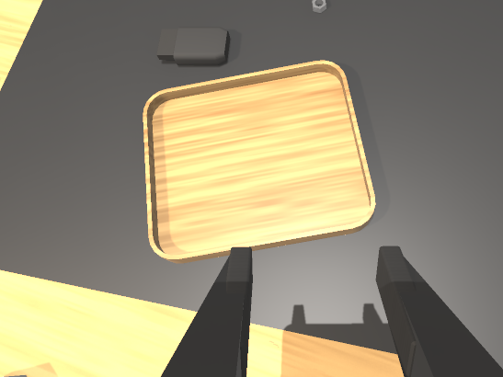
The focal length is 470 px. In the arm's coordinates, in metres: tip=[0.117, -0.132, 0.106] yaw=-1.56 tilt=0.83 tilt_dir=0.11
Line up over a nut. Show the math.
Nut: at (319, 2)
Where the gripper would land if lowered straight down: (325, 310)
Gap right in the image ≈ 0.005 m
Gap up in the image ≈ 0.218 m
Image right, in the arm's axes = (cos(yaw), sin(yaw)) = (cos(-1.56), sin(-1.56)) = (0.011, -1.000)
Image up, in the arm's axes = (-sin(yaw), cos(yaw)) = (1.000, 0.011)
Move = gap right · image right + gap up · image up = 0.005 · (0.011, -1.000) + 0.218 · (1.000, 0.011) = (0.218, -0.003) m
Goal = tip + move = (0.117, -0.132) + (0.218, -0.003) = (0.335, -0.135) m
Distance to move = √(0.218² + (-0.003)²) = 0.218 m
Already lined up (within 0.02 m)? 0.218 ≥ 0.02, so no
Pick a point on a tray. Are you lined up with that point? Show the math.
Tray: at (254, 163)
Where the gripper would land if lowered straight down: (325, 310)
Gap right in the image ≈ -0.042 m
Gap up in the image ≈ 0.091 m
Image right, in the arm's axes = (cos(yaw), sin(yaw)) = (cos(-1.56), sin(-1.56)) = (0.011, -1.000)
Image up, in the arm's axes = (-sin(yaw), cos(yaw)) = (1.000, 0.011)
Move = gap right · image right + gap up · image up = -0.042 · (0.011, -1.000) + 0.091 · (1.000, 0.011) = (0.091, 0.043) m
Goal = tip + move = (0.117, -0.132) + (0.091, 0.043) = (0.208, -0.089) m
Distance to move = √(0.091² + 0.043²) = 0.101 m
Lined up (within 0.02 m)? 0.101 ≥ 0.02, so no
